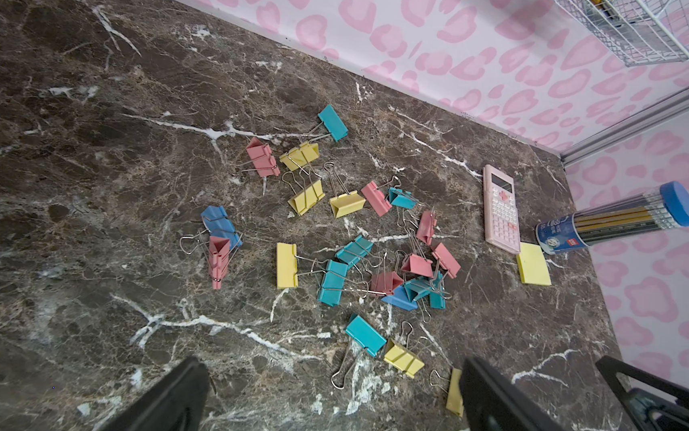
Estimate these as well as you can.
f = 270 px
How far from the camera would you say the spot at pixel (555, 155) is in m? Format: JSON
Answer: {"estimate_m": 0.78}
Checking: how far is the spot at pixel (532, 395) from my camera right now in m? Format: JSON
Answer: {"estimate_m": 0.45}
how far away is the spot at pixel (584, 179) from the camera in this shot
Report lengths in m. Format: JSON
Answer: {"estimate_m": 0.78}
does the camera sit more than 0.2 m from the spot at pixel (500, 360)
Format: JSON
Answer: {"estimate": true}
